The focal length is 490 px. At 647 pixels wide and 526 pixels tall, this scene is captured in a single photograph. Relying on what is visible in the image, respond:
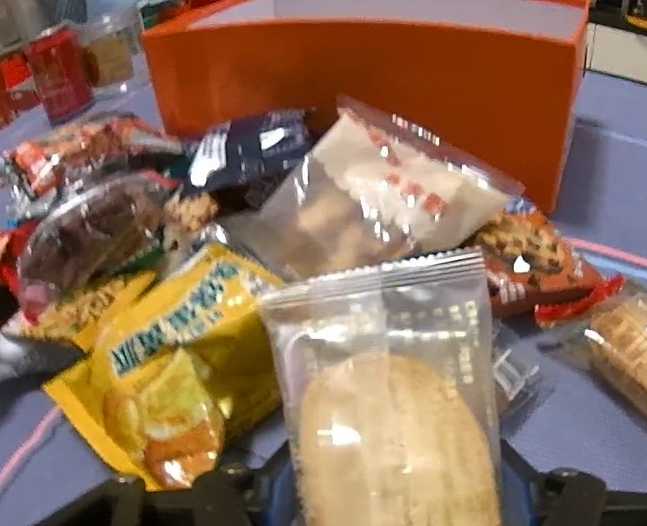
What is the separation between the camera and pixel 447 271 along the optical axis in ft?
0.390

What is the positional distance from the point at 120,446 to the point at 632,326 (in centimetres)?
19.3

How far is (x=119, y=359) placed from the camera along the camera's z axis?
0.158 meters

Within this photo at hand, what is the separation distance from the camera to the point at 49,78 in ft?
1.633

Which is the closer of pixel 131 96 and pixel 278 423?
pixel 278 423

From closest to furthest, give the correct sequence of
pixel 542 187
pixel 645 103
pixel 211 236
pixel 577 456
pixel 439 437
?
pixel 439 437 < pixel 577 456 < pixel 211 236 < pixel 542 187 < pixel 645 103

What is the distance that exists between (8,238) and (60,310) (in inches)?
3.28

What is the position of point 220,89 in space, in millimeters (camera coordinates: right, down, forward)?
(-70, -115, 313)

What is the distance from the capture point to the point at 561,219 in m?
0.256

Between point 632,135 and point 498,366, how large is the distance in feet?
0.949

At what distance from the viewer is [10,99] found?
151.8 cm

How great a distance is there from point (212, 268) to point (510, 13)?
1.022 feet

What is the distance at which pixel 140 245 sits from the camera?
239mm

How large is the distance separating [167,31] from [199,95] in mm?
53

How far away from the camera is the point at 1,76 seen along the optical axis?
150.7 cm

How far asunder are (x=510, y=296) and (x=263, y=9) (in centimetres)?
37.3

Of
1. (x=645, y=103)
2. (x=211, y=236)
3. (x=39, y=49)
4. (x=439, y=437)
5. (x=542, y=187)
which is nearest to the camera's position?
(x=439, y=437)

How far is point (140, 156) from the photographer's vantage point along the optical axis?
280 mm

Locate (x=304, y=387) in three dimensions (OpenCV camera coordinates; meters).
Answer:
(-0.005, 0.030, 0.118)

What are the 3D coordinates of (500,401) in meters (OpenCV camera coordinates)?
(0.060, 0.047, 0.156)

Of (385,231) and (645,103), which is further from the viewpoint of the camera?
(645,103)

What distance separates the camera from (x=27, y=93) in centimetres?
144.2

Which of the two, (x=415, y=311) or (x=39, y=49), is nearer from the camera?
(x=415, y=311)
